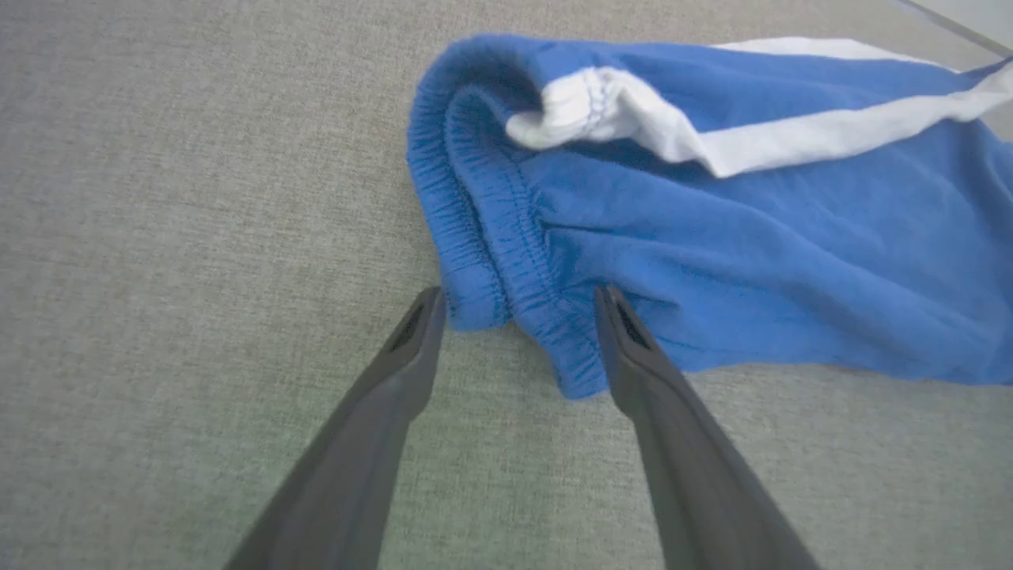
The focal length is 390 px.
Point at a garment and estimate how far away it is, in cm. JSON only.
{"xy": [764, 179], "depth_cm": 15.2}
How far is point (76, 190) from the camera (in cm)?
12.9
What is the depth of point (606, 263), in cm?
12.3
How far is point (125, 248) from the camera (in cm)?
12.4
